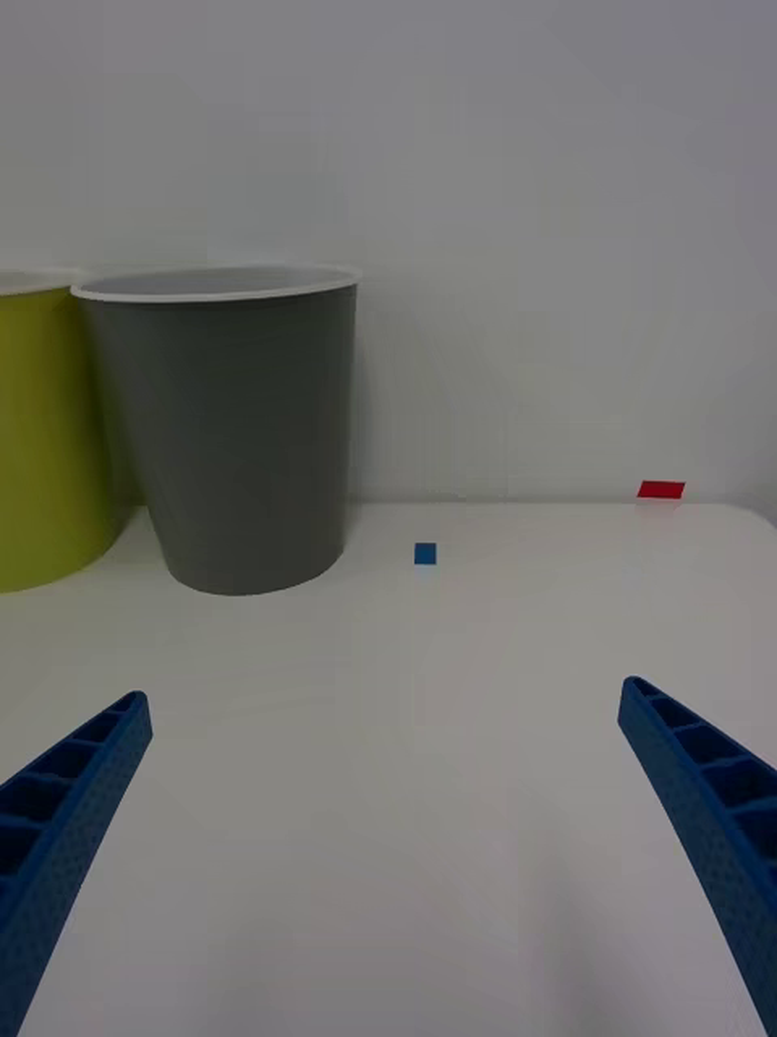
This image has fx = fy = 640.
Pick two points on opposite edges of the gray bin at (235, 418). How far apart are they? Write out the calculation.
Real span ≈ 28.0 cm
Opposite edges: (215, 269), (215, 592)
Span in the image = 592 − 269 = 323 px
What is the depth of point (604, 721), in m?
0.377
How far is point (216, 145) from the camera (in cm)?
51.9
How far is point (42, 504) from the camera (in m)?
0.498
